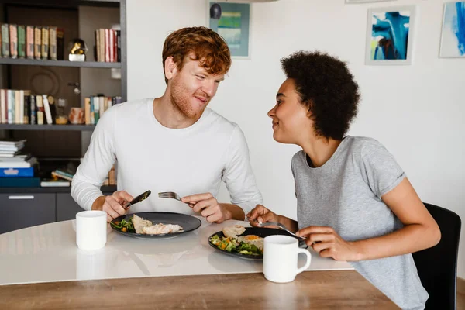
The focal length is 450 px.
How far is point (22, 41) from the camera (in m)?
3.061
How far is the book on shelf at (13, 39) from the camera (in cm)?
304.5
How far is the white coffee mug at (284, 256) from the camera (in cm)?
103.7
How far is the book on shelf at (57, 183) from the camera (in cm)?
310.5
